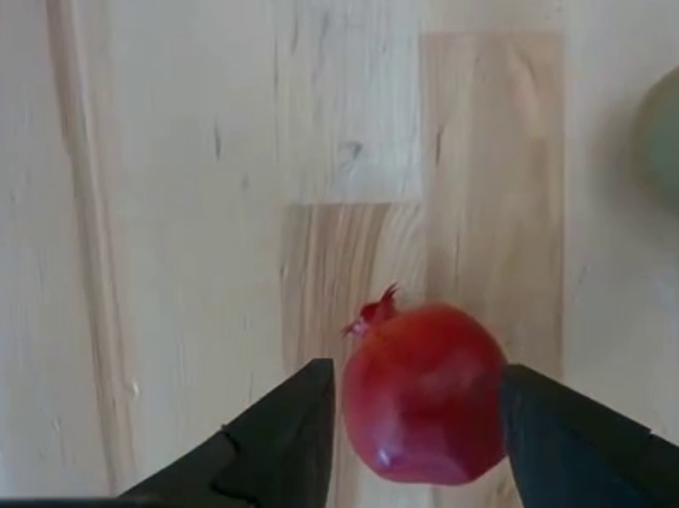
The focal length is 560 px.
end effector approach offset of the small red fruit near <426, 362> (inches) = 0.9
